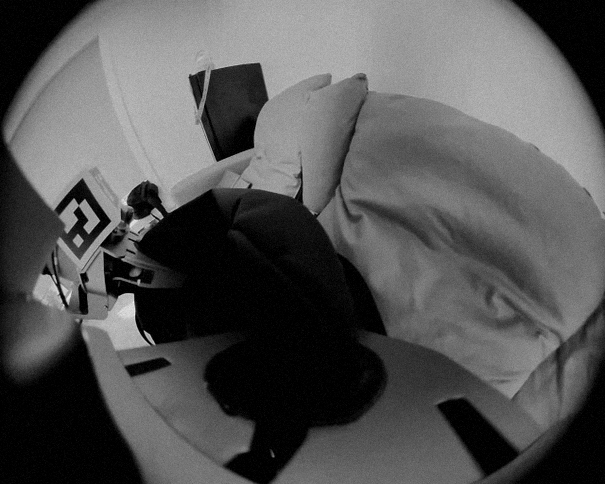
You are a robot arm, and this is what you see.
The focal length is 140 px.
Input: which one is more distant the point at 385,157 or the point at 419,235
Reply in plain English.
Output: The more distant is the point at 385,157.
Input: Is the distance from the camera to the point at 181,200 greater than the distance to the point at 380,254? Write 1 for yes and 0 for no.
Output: 1
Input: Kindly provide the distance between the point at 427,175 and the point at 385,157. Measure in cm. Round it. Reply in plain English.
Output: It comes to 7 cm.
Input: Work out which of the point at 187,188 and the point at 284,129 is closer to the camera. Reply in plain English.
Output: Pretty sure it's the point at 284,129.
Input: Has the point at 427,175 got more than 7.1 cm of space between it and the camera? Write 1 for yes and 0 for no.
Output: 1
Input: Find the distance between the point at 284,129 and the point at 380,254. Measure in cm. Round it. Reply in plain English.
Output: Close to 45 cm.
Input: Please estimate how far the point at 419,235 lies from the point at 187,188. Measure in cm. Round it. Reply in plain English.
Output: Best guess: 80 cm.
